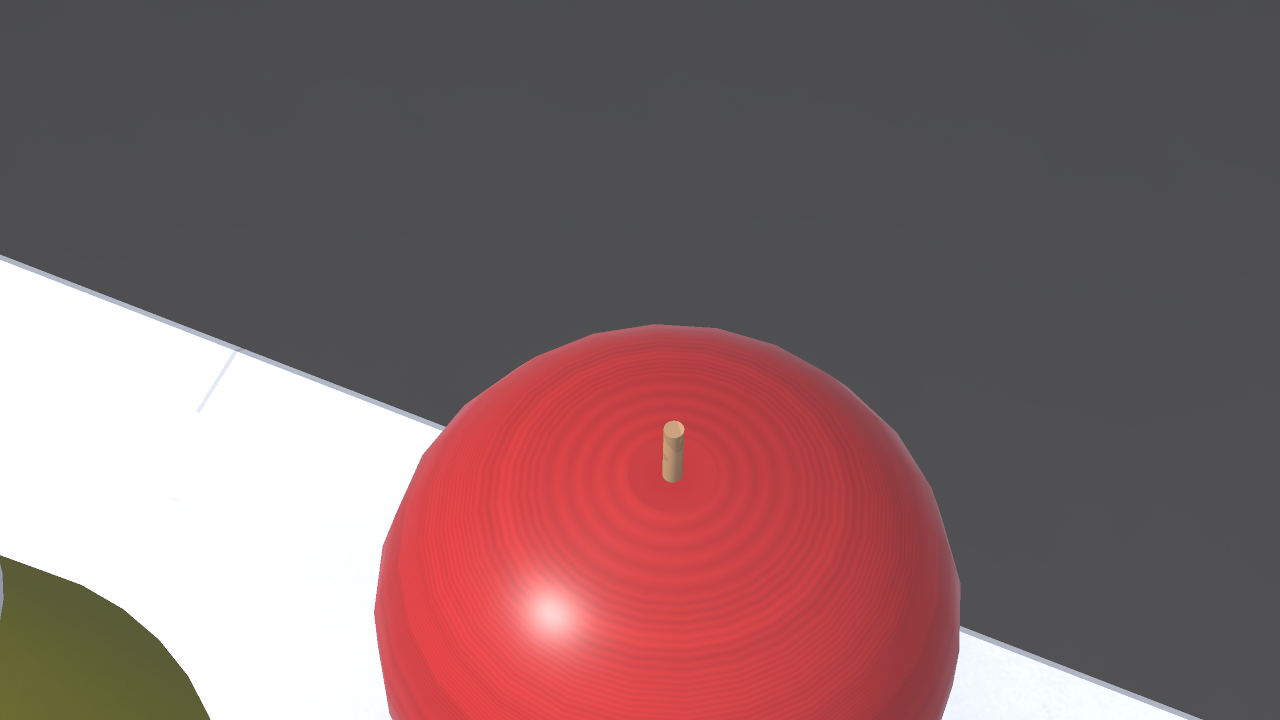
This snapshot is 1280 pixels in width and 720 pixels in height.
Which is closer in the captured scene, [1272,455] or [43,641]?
[43,641]

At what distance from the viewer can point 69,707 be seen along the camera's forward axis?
0.970 feet

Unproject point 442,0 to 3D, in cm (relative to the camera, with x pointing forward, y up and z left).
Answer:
(144.4, 15.8, 8.7)

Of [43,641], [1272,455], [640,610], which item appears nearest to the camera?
[43,641]

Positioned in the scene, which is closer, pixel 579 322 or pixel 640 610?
pixel 640 610

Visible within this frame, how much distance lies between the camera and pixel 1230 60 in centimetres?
143.0

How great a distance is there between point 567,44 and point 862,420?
102.0cm

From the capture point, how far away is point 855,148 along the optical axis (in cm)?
140.1

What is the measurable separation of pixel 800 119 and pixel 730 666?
3.355ft

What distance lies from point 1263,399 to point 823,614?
95.8cm

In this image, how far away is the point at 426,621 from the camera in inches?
16.22

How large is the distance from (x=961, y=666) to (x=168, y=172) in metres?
0.959

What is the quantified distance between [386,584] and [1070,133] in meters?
1.015

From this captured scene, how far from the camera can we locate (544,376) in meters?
0.422

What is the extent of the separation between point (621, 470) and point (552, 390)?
18 mm

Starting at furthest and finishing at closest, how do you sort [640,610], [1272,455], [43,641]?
[1272,455] → [640,610] → [43,641]

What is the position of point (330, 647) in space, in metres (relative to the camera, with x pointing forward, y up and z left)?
(0.473, -0.041, 0.044)

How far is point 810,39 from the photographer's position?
1434 millimetres

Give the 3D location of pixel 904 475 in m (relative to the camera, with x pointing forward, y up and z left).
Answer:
(0.421, -0.015, -0.034)

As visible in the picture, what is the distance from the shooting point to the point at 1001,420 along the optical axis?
1325 millimetres

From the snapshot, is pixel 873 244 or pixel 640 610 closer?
pixel 640 610

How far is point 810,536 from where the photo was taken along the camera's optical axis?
405 mm

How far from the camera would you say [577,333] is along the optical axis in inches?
53.02
